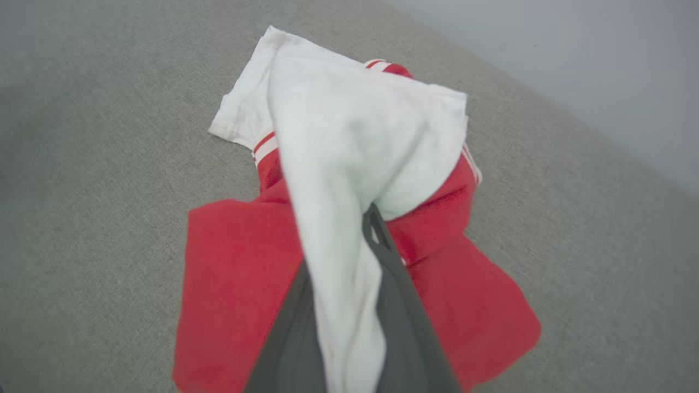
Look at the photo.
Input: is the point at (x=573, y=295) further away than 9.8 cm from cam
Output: Yes.
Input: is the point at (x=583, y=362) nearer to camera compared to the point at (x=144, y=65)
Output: Yes.
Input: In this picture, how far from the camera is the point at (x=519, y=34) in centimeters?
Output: 38.4
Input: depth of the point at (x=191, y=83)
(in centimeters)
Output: 23.9
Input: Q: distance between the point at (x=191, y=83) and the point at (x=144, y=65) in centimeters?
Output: 5.5
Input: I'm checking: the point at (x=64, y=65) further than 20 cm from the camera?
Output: Yes.
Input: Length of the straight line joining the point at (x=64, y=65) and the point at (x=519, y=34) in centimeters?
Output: 56.3
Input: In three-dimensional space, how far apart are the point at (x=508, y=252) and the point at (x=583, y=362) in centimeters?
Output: 8.2
